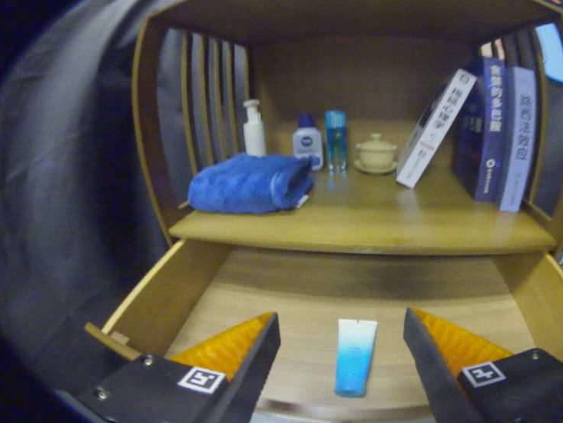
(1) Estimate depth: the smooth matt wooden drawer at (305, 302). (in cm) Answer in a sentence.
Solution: From the viewpoint of this photo, the smooth matt wooden drawer at (305, 302) is 34.2 centimetres away.
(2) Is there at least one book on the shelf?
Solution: Yes, there is.
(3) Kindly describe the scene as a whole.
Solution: A wooden cabinet stands with its drawer pulled open, and a blue and white tube lies inside. The shelf above holds a folded blue towel, several bottles, a pale lidded cup on a saucer and some books at the right. Two gripper fingers with orange inner parts extend into view from the bottom, and dark fabric hangs at the left.
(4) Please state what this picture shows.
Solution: The picture shows a gripper in front of a wooden cabinet with an open drawer holding a tube, below a shelf with a towel, bottles, a lidded cup and books.
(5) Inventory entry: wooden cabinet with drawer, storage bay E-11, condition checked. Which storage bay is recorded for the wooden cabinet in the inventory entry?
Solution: The recorded storage bay is E-11.
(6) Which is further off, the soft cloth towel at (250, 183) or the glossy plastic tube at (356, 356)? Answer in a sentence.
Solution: When the soft cloth towel at (250, 183) and the glossy plastic tube at (356, 356) are compared by camera distance, the farther is the soft cloth towel.
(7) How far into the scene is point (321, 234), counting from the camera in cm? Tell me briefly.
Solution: The z-distance from the camera to point (321, 234) is 28.9 centimetres.
